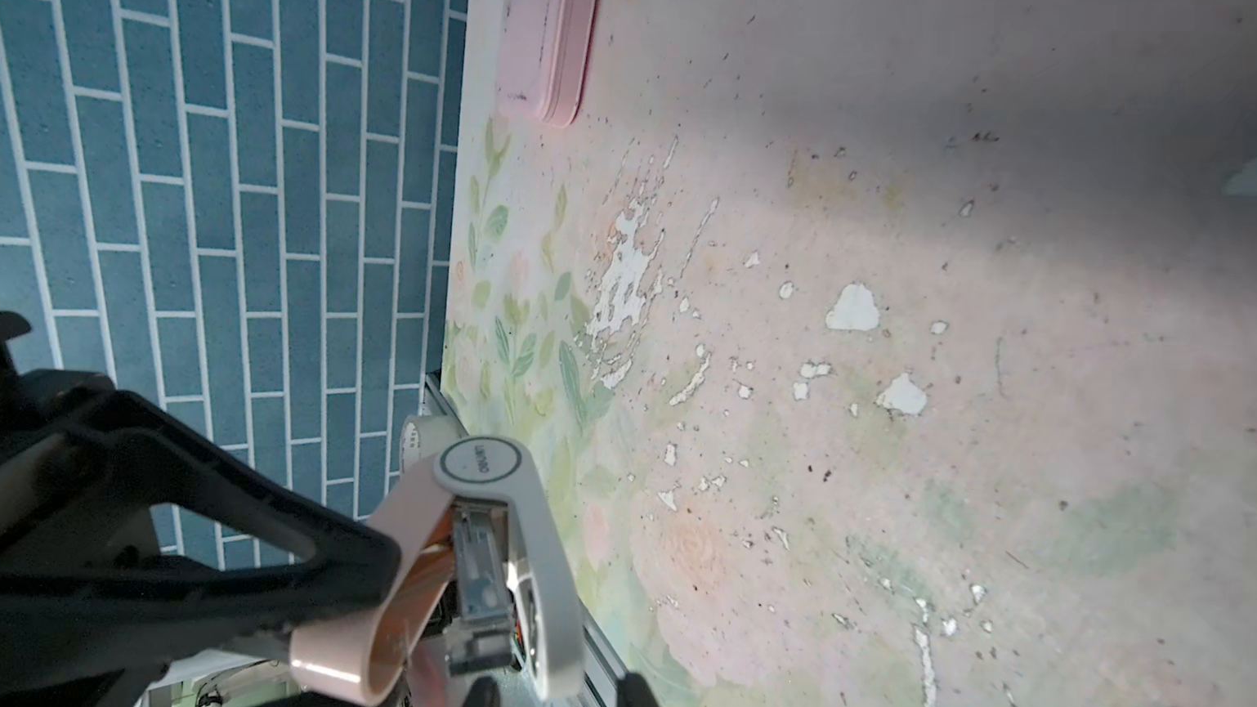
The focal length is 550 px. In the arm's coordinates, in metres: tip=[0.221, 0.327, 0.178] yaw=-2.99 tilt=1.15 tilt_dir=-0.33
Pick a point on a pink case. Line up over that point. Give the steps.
Pink case: at (565, 8)
Where the gripper would land: (1021, 554)
Offset right in the image ≈ -0.222 m
Offset up in the image ≈ 0.263 m
Image right, in the arm's axes = (cos(yaw), sin(yaw)) = (cos(-2.99), sin(-2.99)) = (-0.989, -0.151)
Image up, in the arm's axes = (-sin(yaw), cos(yaw)) = (0.151, -0.989)
Move = offset right × image right + offset up × image up = -0.222 × (-0.989, -0.151) + 0.263 × (0.151, -0.989) = (0.259, -0.227) m
Target = tip + move = (0.221, 0.327) + (0.259, -0.227) = (0.480, 0.100) m
Length of the move = √(0.259² + (-0.227)²) = 0.344 m
Lined up before the move (within 0.02 m)? 0.344 ≥ 0.02, so no
